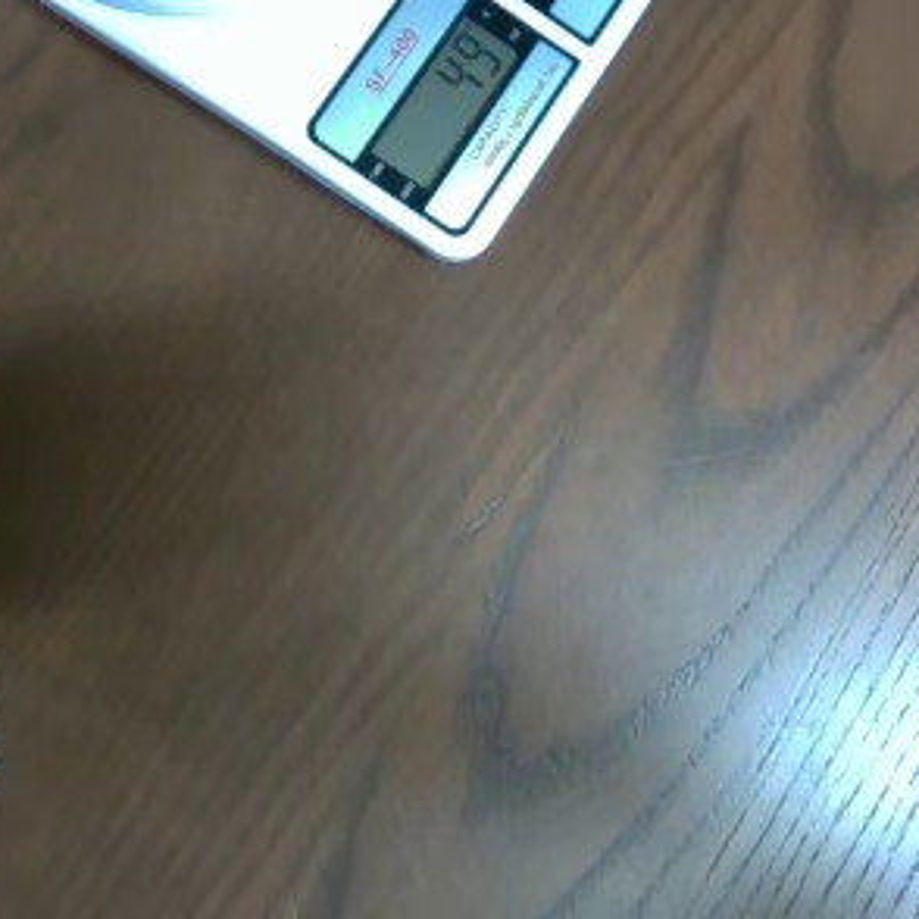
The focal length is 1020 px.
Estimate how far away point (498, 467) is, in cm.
30.2
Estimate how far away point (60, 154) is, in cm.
31.2
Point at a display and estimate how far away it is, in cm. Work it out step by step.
Location: (451, 92)
Endpoints: (399, 169), (492, 36)
Size in pixels = sqrt((492 - 399)^2 + (169 - 36)^2) = 162 px
Real size ≈ 5.0 cm
Distance = focal length * real size / size in pixels = 1020 * 5.0 / 162 = 31.5 cm
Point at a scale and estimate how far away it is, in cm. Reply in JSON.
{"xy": [389, 17], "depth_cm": 30.1}
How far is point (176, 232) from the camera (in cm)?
30.9
